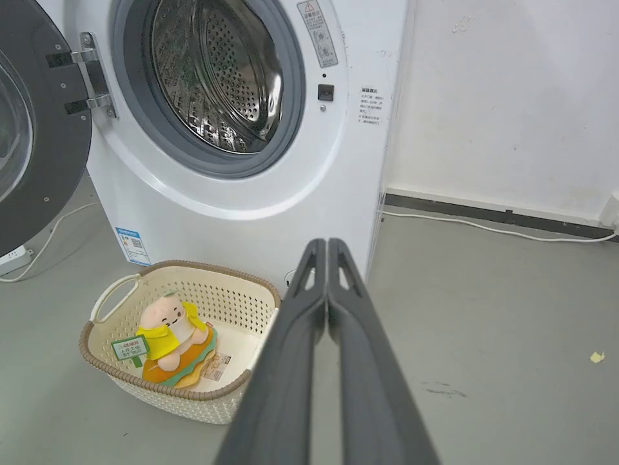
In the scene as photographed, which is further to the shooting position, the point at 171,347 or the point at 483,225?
the point at 483,225

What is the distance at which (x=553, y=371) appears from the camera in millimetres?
612

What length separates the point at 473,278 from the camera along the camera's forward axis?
0.825 metres

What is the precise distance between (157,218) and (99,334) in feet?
0.838

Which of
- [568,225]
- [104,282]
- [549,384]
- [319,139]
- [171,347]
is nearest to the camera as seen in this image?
[319,139]

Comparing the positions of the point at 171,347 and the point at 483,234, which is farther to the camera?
the point at 483,234

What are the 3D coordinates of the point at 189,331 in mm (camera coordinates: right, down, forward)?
(-213, 176, 569)

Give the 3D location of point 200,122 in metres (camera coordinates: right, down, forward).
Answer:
(-0.216, -0.220, 0.630)

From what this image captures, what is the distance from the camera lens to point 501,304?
2.469 ft

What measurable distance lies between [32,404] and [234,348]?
1.214ft

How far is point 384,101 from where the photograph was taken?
1.350ft

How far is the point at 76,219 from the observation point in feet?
3.466

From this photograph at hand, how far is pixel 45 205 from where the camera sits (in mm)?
542

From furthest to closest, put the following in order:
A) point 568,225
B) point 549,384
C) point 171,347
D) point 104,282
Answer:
point 568,225
point 104,282
point 549,384
point 171,347

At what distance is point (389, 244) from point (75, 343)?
81.0 cm

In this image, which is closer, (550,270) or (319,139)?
(319,139)

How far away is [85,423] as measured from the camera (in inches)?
21.39

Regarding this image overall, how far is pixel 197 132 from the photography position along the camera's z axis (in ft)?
2.097

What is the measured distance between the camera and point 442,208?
104.8 centimetres

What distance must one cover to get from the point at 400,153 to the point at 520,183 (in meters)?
0.370

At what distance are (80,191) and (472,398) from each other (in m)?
1.409

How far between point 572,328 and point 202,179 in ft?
2.874

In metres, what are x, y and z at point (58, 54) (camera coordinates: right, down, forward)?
(-0.393, -0.278, 0.484)
